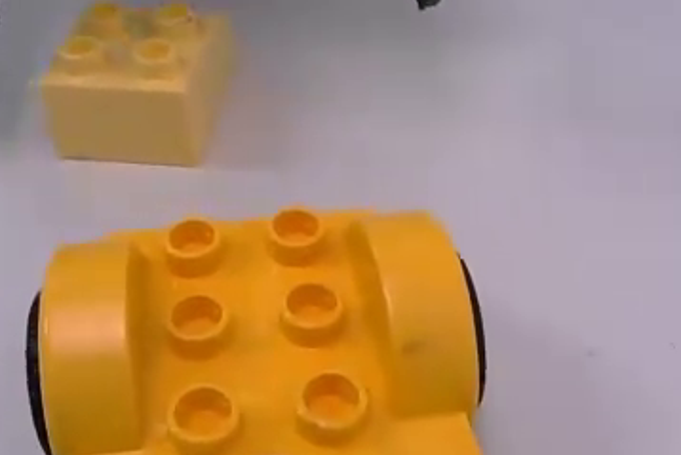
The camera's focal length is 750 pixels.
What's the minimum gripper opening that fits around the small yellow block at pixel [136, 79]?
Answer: 4.2 centimeters
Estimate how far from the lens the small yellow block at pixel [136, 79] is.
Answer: 15.4 centimeters
